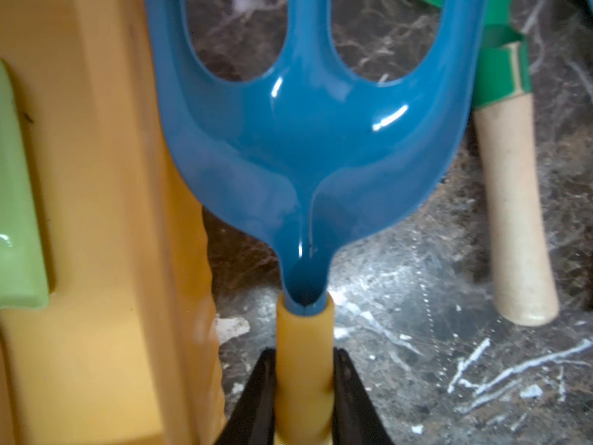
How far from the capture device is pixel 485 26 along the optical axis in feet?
0.294

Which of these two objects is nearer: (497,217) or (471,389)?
(497,217)

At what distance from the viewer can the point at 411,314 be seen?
0.418 feet

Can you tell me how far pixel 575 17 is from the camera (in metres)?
0.096

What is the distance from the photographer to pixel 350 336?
0.129 m

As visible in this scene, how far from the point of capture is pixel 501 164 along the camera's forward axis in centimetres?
9.2

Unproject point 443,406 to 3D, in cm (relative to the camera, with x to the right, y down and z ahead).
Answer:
(8.8, 10.2, 14.4)

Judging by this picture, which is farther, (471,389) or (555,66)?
(471,389)

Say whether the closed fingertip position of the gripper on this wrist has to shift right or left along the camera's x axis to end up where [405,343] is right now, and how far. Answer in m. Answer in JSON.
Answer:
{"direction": "right", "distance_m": 0.056}

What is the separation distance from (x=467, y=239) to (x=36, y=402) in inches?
9.04

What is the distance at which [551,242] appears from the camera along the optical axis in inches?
4.76

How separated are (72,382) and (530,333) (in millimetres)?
244

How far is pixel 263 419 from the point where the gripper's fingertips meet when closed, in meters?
0.033

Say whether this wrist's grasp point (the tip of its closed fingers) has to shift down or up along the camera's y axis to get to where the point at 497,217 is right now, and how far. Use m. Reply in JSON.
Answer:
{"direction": "up", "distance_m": 0.052}

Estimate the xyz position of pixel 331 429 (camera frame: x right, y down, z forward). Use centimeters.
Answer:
(1.2, 6.3, 8.1)

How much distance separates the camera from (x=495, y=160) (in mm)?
93

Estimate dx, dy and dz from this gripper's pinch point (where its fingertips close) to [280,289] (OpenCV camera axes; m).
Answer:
(-0.011, -0.020, 0.024)

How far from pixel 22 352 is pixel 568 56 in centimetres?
27.5

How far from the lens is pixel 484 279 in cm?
12.4

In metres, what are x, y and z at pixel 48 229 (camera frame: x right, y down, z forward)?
(-0.106, 0.003, 0.110)

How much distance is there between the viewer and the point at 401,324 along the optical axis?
129 mm

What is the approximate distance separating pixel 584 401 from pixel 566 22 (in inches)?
7.84

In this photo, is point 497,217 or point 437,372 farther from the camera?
point 437,372

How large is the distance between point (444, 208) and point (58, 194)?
169mm

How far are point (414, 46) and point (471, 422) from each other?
0.197 metres
